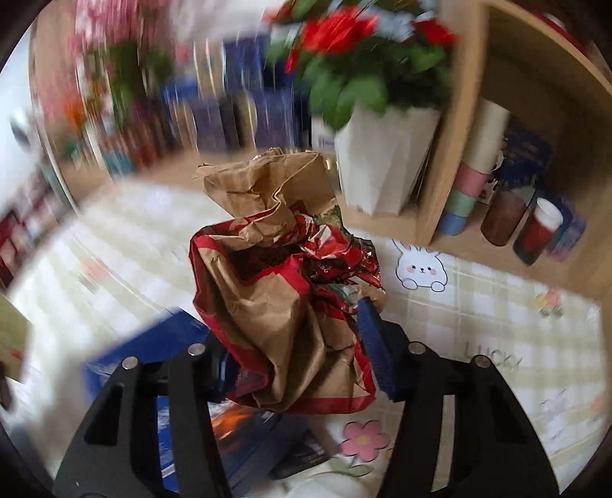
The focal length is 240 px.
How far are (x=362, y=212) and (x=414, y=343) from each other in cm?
32.8

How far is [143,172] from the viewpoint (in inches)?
21.90

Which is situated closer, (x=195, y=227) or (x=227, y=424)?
(x=227, y=424)

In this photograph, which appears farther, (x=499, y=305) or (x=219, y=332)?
(x=499, y=305)

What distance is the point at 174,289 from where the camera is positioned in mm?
243

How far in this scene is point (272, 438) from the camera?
0.336ft

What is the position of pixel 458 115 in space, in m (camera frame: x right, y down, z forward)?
(0.175, -0.150, 0.198)

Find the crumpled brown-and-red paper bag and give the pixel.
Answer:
(283, 306)

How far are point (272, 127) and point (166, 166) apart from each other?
327mm

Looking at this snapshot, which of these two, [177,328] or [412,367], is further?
[177,328]

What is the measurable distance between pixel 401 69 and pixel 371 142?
0.359 ft

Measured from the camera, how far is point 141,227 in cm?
32.4

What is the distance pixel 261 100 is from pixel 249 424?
0.59 m

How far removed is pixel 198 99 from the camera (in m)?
0.48

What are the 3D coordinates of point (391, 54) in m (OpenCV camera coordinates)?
(0.094, -0.210, 0.183)

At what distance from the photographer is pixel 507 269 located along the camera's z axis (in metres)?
0.29

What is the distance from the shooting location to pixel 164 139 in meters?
0.60

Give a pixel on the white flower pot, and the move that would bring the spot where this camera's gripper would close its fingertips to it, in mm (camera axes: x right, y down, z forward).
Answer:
[382,160], offset (104, -154, 170)

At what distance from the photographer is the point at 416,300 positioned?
0.23 meters
